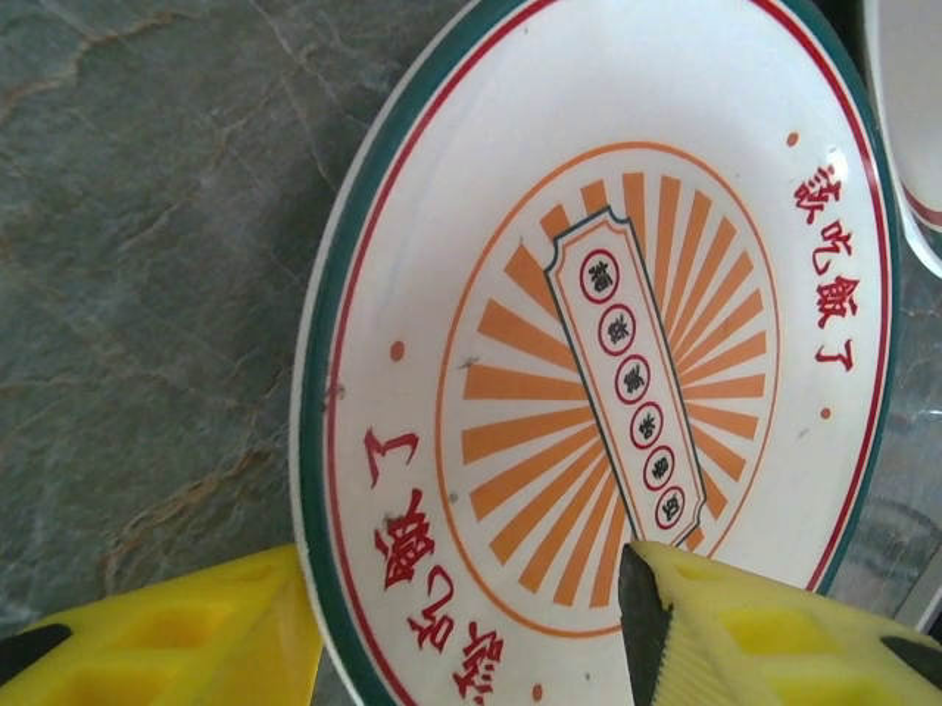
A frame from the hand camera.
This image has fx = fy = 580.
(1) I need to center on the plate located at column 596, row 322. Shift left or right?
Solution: right
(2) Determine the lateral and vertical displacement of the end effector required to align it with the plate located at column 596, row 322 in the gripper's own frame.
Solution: 2.6 centimetres right, 2.5 centimetres up
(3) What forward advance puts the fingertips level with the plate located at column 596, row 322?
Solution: 4.4 centimetres
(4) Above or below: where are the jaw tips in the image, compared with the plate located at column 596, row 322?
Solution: below
